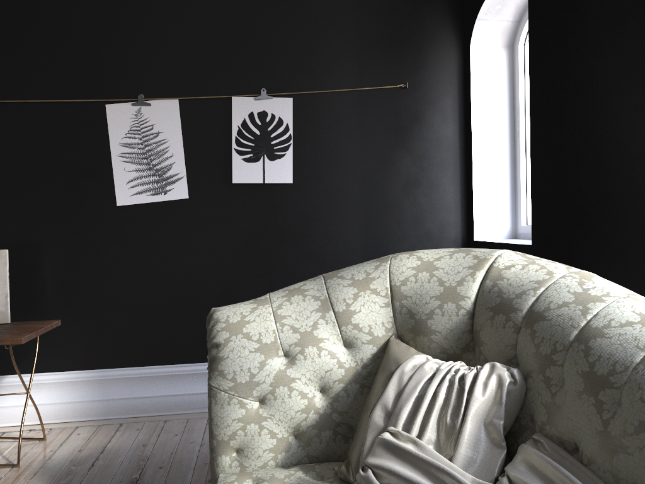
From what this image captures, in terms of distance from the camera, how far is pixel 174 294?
12.3ft

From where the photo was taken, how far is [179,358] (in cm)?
376

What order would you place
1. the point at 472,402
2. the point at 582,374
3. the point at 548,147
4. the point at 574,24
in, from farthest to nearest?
the point at 548,147 > the point at 574,24 > the point at 472,402 > the point at 582,374

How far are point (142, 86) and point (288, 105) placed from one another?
0.96 m

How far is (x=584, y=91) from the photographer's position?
2.48m

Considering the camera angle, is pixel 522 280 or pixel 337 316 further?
pixel 337 316

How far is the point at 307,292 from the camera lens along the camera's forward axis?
2.08 m

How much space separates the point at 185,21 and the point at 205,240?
4.71ft

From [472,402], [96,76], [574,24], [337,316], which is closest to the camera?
[472,402]

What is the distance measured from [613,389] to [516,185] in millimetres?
2756

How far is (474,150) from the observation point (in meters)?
3.81

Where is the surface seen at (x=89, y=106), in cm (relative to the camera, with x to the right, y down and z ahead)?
(-151, -95, 361)

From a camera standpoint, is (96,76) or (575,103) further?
(96,76)

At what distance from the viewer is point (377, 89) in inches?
150

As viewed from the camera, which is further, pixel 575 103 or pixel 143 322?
pixel 143 322

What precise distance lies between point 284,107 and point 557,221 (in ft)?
6.24

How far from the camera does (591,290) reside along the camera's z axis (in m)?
1.57

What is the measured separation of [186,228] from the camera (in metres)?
3.72

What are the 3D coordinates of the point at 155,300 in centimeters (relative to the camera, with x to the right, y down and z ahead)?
(-111, 31, 372)

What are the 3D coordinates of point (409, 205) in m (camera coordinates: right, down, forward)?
(0.60, -0.33, 3.88)

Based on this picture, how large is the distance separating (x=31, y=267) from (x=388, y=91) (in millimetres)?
2642

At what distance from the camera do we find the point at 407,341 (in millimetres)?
1941

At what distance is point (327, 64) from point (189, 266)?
1.64 meters
